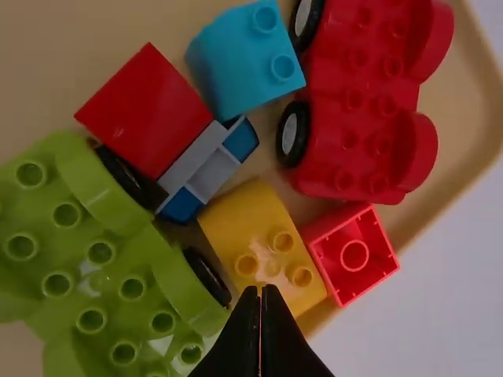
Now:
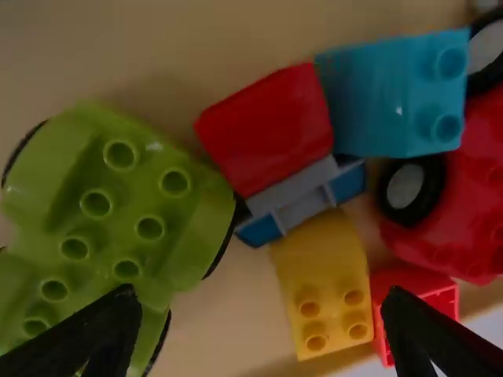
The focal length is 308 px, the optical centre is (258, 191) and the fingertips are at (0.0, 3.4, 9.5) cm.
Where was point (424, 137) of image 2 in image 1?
[272, 81]
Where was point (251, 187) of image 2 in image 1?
[158, 168]
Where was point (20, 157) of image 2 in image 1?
out of view
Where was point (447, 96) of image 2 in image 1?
[275, 43]
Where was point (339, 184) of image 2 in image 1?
[232, 143]
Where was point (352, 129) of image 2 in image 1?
[222, 95]
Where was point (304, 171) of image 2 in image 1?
[197, 140]
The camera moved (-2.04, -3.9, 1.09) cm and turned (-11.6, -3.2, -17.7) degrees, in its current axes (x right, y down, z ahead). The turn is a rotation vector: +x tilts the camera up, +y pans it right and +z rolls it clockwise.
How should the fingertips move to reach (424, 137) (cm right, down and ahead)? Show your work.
Match in image 1: (272, 81)
Lens distortion: small
Without the rotation = (272, 81) rotated by (11.6, 3.2, 17.7) degrees = (338, 18)
Parallax in y = 18 - 137 = -119 px
Pixels from centre = 18 - 191 = -173 px
Depth = (focal length × move down - pixels from centre × move ahead) / parallax = (308 × (-3.9) - (-173) × 1.09) / (-119) = (-1201.2 - (-188.57)) / (-119) = -1012.63 / (-119) = 8.5 cm
Right of the camera = (x - centre x) × depth / focal length = (424 - 258) × 8.5 / 308 = 4.6 cm
Down from the camera = (y - centre y) × depth / focal length = (137 - 191) × 8.5 / 308 = -1.5 cm
From the fingertips = (right, down, depth) - fingertips = (4.6, -1.5, 8.5) - (0.0, 3.4, 9.5) = (4.6, -4.9, -1.0) cm
If I closed now, would that point be between the fingertips? no
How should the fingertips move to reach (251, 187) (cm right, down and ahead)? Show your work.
Match in image 1: (158, 168)
Lens distortion: small
Without the rotation = (158, 168) rotated by (11.6, 3.2, 17.7) degrees = (194, 77)
Parallax in y = 77 - 187 = -110 px
Pixels from centre = 77 - 191 = -114 px
Depth = (focal length × move down - pixels from centre × move ahead) / parallax = (308 × (-3.9) - (-114) × 1.09) / (-110) = (-1201.2 - (-124.26)) / (-110) = -1076.94 / (-110) = 9.8 cm
Right of the camera = (x - centre x) × depth / focal length = (251 - 258) × 9.8 / 308 = -0.2 cm
Down from the camera = (y - centre y) × depth / focal length = (187 - 191) × 9.8 / 308 = -0.1 cm
From the fingertips = (right, down, depth) - fingertips = (-0.2, -0.1, 9.8) - (0.0, 3.4, 9.5) = (-0.2, -3.5, 0.3) cm
If I closed now, would that point be between the fingertips? no
